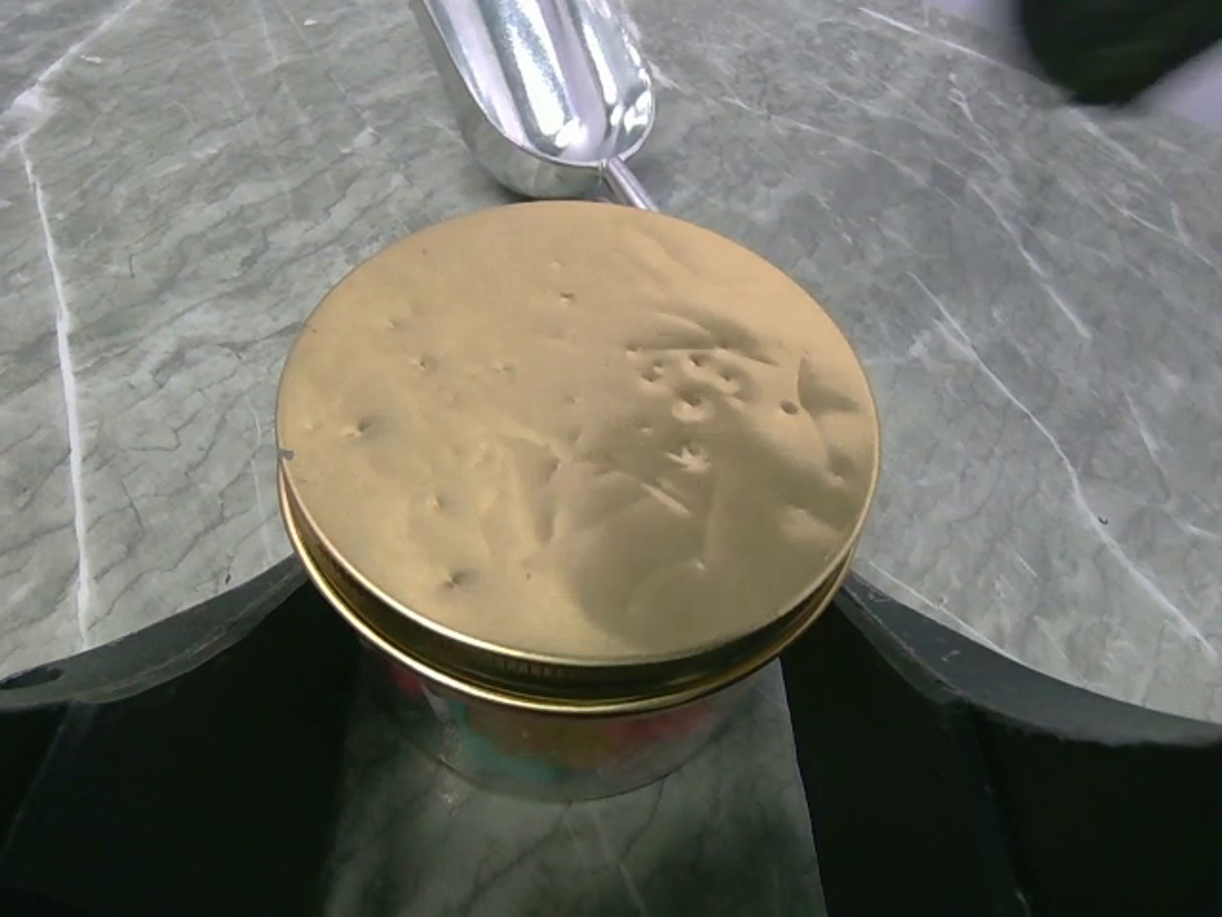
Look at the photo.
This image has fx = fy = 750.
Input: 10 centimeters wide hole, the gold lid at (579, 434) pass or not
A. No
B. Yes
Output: B. Yes
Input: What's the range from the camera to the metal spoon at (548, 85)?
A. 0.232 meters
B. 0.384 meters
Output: A. 0.232 meters
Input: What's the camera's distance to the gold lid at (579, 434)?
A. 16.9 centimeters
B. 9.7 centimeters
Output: B. 9.7 centimeters
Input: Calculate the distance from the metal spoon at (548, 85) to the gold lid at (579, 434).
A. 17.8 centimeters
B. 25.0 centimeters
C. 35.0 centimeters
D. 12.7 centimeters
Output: A. 17.8 centimeters
